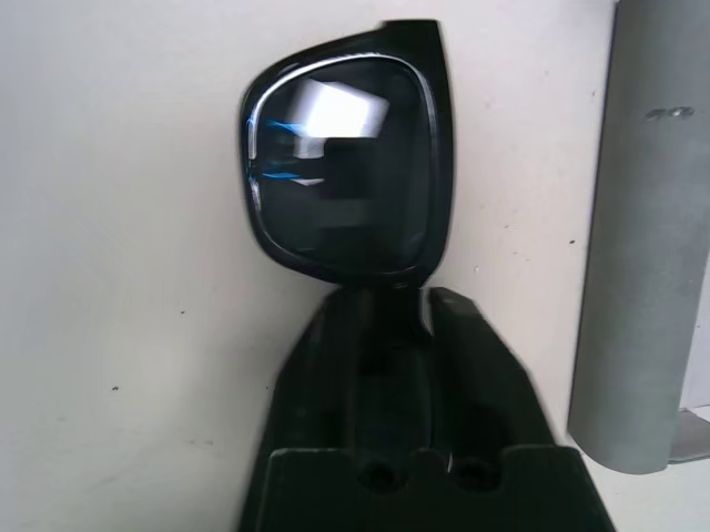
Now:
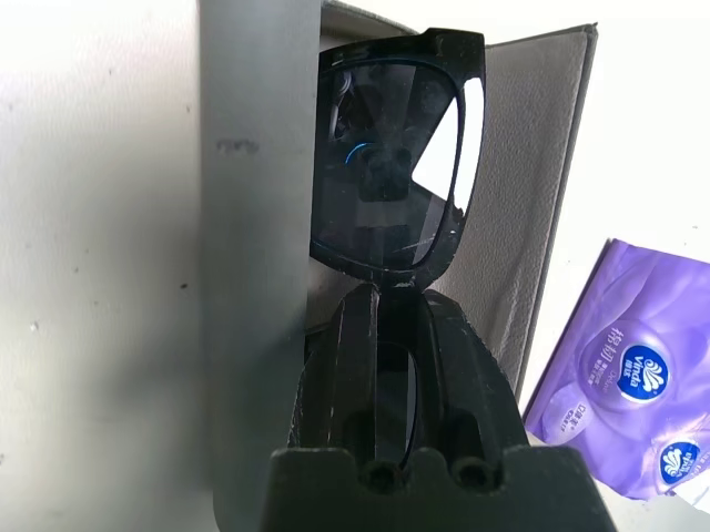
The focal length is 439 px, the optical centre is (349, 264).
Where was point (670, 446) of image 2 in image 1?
out of view
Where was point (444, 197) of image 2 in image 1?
moved
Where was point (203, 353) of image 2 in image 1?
[584, 299]
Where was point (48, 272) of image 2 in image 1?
[500, 227]
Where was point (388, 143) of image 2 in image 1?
moved
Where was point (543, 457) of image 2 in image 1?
on the gripper
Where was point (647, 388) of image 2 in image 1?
out of view
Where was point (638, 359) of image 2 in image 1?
out of view
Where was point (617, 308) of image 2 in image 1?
out of view
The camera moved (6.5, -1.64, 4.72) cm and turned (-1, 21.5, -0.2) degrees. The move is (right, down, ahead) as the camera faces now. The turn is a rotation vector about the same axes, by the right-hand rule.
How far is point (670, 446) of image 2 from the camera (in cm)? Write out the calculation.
Match in image 1: out of view, so can't triangulate
Depth ~ 20.2 cm
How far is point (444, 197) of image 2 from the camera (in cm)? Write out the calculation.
Match in image 1: it moved, so can't triangulate
Depth ~ 11.3 cm
